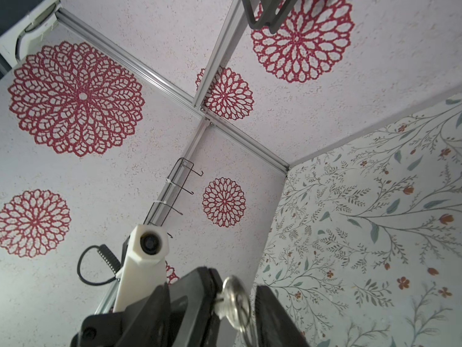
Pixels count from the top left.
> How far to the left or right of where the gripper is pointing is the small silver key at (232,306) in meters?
0.009 metres right
